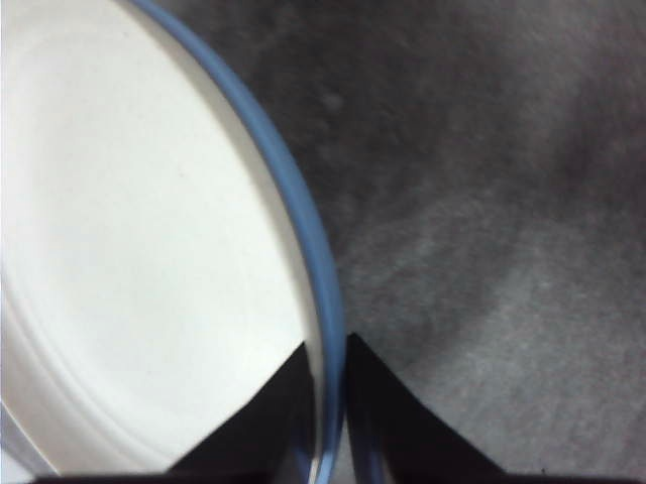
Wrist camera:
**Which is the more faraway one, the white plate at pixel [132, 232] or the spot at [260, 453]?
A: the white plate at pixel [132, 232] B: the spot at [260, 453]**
A

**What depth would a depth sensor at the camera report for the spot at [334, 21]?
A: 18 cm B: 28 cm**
A

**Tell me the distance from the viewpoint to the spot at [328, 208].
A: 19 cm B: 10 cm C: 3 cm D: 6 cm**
A

